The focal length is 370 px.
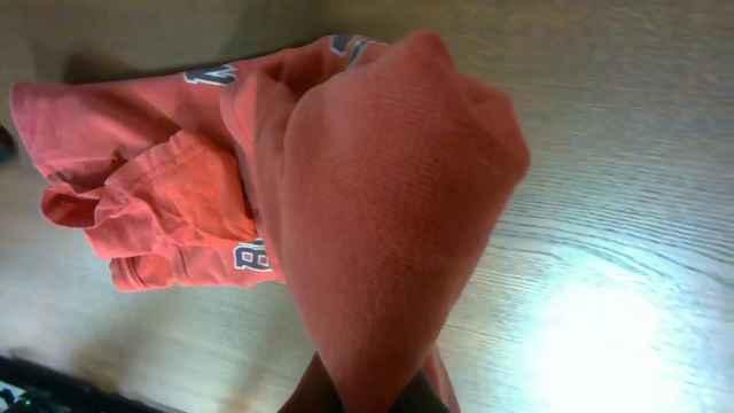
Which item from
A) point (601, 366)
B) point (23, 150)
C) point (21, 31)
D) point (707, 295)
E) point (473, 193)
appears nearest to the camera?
point (473, 193)

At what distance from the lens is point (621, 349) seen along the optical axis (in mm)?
249

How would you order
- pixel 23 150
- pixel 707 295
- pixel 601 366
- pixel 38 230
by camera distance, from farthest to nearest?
pixel 38 230
pixel 23 150
pixel 601 366
pixel 707 295

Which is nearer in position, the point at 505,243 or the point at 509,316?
the point at 505,243

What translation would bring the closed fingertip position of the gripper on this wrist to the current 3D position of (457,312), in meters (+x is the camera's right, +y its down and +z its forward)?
(0.070, 0.045, 0.182)

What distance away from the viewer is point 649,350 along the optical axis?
0.24m

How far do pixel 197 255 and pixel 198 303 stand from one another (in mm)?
91

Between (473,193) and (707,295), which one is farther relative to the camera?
(707,295)

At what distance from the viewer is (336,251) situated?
3.19 inches

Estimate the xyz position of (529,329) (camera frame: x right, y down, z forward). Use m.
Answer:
(0.118, 0.089, 0.264)

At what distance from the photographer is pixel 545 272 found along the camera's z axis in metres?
0.24

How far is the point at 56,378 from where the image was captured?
522 millimetres

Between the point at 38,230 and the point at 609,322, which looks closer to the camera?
the point at 609,322

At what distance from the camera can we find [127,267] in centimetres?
32.4

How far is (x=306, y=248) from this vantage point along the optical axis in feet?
0.28

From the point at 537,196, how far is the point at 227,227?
21.1 centimetres

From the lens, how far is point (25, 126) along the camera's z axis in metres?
0.29

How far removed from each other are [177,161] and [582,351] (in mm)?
315

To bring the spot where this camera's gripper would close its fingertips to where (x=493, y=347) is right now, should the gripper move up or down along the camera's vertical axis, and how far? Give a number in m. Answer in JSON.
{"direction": "down", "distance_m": 0.072}

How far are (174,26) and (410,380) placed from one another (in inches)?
10.99

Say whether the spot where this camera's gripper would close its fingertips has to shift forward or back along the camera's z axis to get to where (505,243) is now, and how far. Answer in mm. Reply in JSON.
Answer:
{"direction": "forward", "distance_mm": 149}

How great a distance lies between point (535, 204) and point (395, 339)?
18.6 cm

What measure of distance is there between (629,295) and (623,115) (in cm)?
11.5

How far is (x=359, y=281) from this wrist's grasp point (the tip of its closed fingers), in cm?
2.6

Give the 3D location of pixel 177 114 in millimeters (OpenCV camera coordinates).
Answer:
(-134, -66, 267)

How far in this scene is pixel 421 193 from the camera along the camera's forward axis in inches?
2.87

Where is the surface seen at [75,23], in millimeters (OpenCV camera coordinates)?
(-217, -137, 277)
